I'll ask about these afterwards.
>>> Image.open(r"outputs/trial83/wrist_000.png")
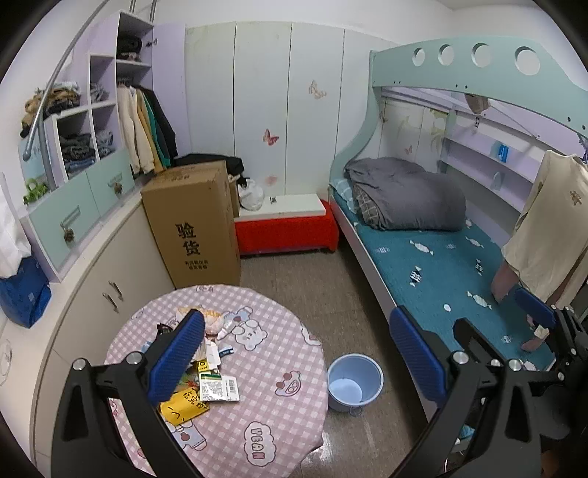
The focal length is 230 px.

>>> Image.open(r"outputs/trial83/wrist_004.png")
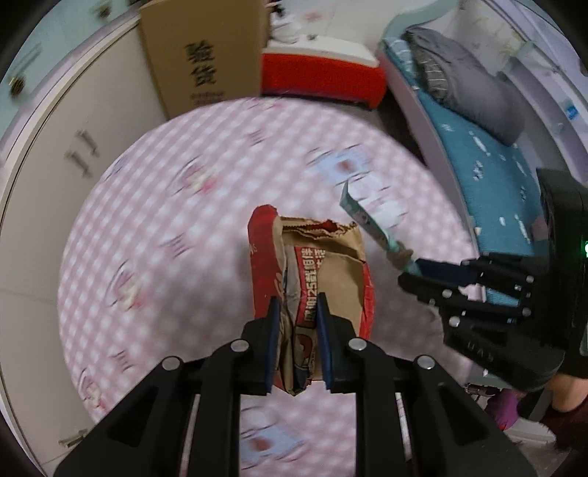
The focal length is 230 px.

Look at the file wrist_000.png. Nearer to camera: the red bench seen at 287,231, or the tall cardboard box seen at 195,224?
the tall cardboard box
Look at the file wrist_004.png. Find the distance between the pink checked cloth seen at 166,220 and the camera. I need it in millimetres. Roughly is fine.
approx. 212 mm
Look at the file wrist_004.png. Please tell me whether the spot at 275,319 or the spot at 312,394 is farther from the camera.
the spot at 312,394
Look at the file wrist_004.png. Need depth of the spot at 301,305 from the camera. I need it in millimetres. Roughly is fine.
approx. 111 mm
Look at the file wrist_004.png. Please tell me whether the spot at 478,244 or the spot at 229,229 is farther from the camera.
the spot at 478,244
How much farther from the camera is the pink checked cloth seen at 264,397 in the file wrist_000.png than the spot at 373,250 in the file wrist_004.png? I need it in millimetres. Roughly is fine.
151 mm
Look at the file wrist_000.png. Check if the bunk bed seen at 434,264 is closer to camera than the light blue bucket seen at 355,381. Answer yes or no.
no
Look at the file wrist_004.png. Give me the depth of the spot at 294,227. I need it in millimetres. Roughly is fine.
approx. 124 mm
